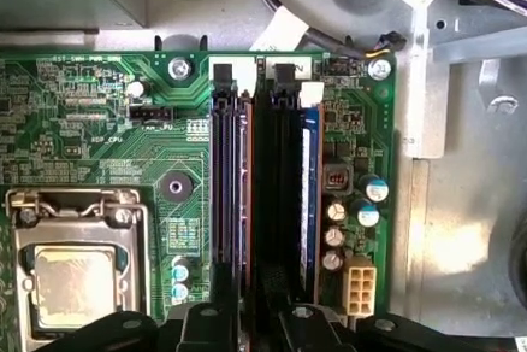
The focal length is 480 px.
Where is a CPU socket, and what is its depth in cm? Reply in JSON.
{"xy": [82, 267], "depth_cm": 17.8}
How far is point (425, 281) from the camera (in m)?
0.200
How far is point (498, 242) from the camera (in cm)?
19.8
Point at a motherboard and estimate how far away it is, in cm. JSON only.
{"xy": [18, 199], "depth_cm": 17.4}
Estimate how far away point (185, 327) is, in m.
0.107
